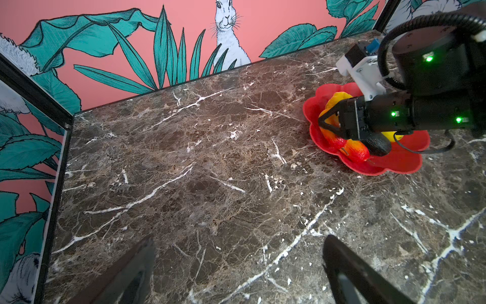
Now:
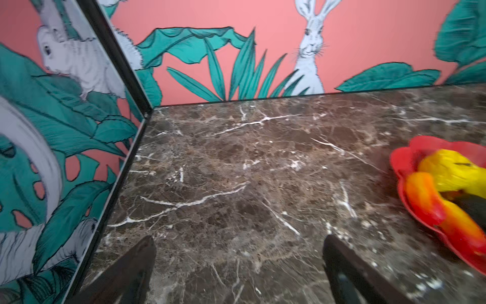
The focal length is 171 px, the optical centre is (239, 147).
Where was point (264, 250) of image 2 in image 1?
[218, 215]
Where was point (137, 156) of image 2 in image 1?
[68, 172]
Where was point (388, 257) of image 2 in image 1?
[310, 184]
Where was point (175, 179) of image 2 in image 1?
[118, 183]
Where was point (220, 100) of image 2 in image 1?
[151, 90]
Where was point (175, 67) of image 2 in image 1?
[84, 63]
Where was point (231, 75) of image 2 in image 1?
[154, 61]
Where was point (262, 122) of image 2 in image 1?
[198, 103]
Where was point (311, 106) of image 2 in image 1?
[240, 78]
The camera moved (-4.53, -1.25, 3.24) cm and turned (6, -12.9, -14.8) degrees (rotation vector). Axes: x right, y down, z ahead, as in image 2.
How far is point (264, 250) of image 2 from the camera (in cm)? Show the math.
Match in image 1: (218, 215)
Lens distortion: small, but non-square pixels can throw off triangulation
Depth by eye ≈ 29.3 cm
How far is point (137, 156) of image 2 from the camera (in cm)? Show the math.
Match in image 1: (68, 172)
Lens distortion: small
Corrected for the turn = (68, 172) rotated by (-6, 12.9, 14.8) degrees = (128, 151)
Shift in x = 128 − 137 = -9 px, too small to triangulate
Depth by eye ≈ 44.5 cm
